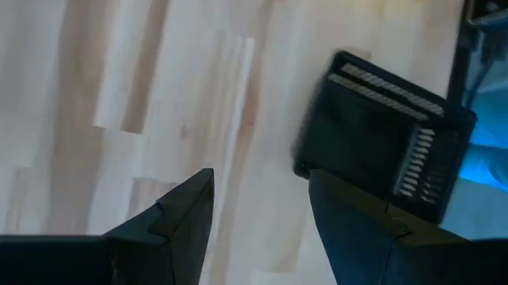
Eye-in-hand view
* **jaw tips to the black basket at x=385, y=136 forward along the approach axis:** 7.4 inches
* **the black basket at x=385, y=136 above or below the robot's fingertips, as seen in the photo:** Above
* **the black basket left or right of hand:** Right
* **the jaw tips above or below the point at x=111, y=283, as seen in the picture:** Above
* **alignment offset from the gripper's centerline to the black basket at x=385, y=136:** Right: 5.8 inches and down: 2.0 inches
